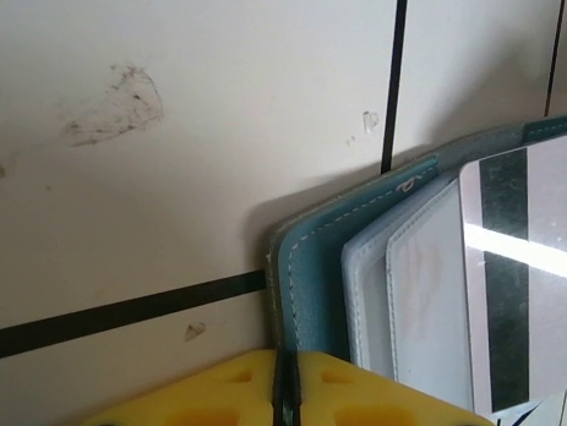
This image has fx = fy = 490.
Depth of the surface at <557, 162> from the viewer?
11.7 cm, roughly.
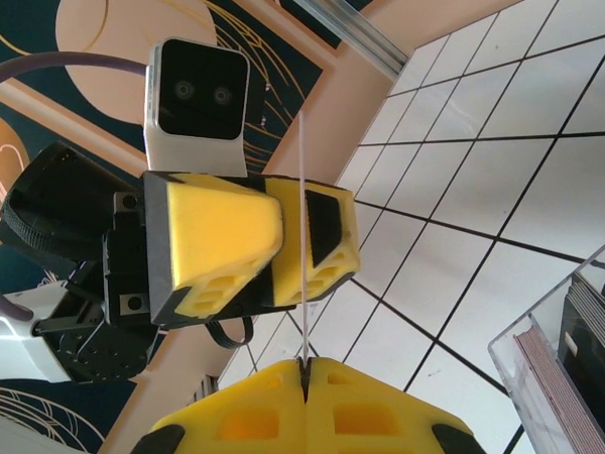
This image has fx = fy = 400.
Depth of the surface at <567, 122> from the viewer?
33.9 cm, roughly.
